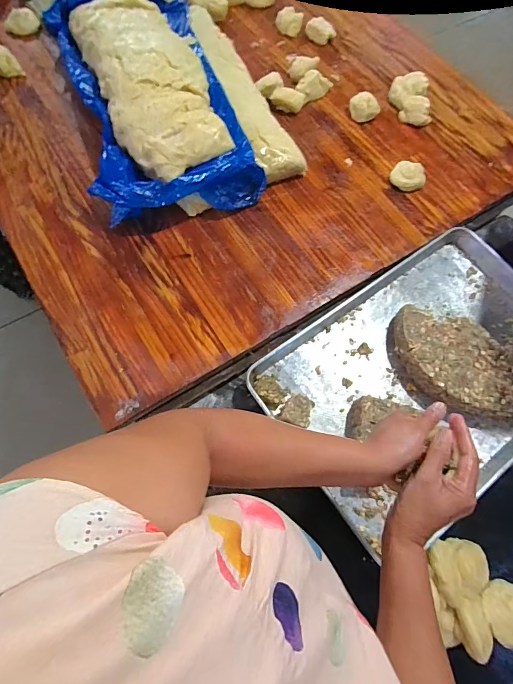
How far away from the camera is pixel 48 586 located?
118 millimetres

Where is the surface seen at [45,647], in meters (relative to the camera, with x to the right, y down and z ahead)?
(-0.062, 0.089, 0.107)

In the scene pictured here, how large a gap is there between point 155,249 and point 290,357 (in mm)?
358

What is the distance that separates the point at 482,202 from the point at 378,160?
256 millimetres

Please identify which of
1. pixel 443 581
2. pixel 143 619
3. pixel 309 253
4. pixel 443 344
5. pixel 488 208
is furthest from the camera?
pixel 488 208

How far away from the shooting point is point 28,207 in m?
0.787

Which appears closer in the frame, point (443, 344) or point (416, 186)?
point (443, 344)

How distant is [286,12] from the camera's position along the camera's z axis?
3.364ft

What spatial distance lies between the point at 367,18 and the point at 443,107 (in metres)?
0.426

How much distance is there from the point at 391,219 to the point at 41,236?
749mm

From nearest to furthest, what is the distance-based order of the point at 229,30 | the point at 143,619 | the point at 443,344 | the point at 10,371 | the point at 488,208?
the point at 143,619 < the point at 443,344 < the point at 488,208 < the point at 229,30 < the point at 10,371

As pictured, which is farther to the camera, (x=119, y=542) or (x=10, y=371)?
(x=10, y=371)

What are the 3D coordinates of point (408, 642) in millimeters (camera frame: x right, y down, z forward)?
(141, 278, 339)

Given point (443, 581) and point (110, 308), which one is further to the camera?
point (110, 308)

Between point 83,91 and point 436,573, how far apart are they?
3.692 feet

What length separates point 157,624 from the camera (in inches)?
5.49

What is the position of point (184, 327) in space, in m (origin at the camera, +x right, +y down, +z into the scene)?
(-0.139, -0.027, 0.701)

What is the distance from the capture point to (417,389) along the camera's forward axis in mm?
715

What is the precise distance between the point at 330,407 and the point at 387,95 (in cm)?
83.3

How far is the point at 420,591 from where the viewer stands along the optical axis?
1.174ft

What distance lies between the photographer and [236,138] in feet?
2.572

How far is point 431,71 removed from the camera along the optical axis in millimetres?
989

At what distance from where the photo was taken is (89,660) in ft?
0.375
